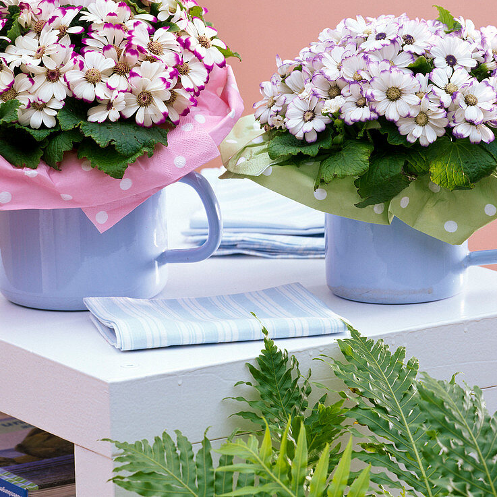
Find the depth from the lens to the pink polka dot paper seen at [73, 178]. 995 mm.
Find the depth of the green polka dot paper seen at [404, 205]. 1019 mm.
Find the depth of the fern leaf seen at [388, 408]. 902 mm.
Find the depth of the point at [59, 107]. 980 mm.
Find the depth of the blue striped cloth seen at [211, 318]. 1006 mm.
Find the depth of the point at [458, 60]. 994 mm.
